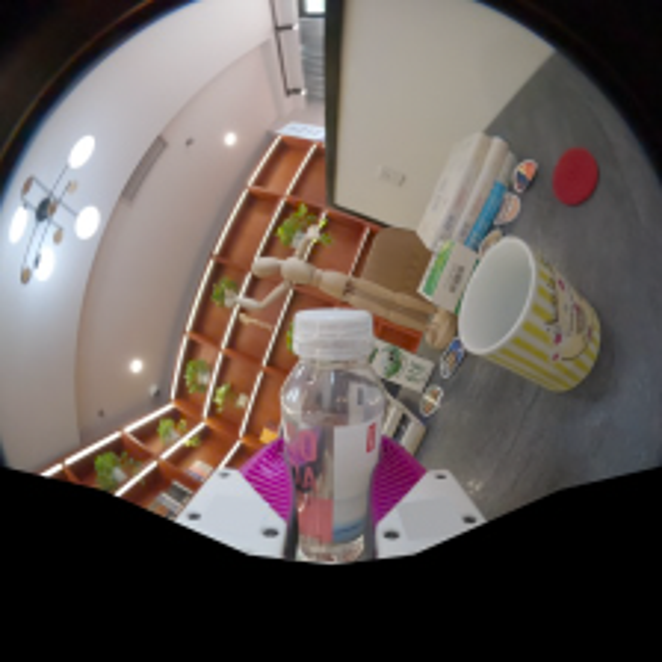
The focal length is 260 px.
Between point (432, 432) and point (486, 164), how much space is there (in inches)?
15.86

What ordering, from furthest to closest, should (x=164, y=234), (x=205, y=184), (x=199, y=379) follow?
(x=199, y=379), (x=205, y=184), (x=164, y=234)

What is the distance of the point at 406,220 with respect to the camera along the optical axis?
112.1 cm

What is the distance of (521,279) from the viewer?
14.0 centimetres

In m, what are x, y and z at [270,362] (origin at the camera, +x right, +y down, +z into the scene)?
(-0.640, 0.334, 2.594)

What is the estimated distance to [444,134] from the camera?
49.5 centimetres

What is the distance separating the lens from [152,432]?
2178 millimetres

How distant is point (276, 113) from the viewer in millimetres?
2153

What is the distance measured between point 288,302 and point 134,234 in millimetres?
1559

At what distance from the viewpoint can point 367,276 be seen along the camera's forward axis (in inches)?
40.68

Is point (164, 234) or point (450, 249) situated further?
point (164, 234)

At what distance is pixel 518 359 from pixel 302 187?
2791 mm

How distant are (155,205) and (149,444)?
2330 mm

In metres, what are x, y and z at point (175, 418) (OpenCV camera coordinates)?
(-1.921, 1.086, 2.599)

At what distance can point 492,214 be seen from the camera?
1.019ft

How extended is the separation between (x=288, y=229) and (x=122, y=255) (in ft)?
4.854

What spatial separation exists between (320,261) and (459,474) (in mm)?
2436

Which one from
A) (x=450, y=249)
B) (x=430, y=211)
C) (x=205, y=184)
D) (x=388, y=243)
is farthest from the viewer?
(x=205, y=184)

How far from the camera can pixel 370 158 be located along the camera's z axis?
2.496 ft

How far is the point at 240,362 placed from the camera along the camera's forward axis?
2614 millimetres

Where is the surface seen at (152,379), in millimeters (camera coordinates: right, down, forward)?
(-1970, 548, 2270)

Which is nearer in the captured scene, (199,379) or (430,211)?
(430,211)
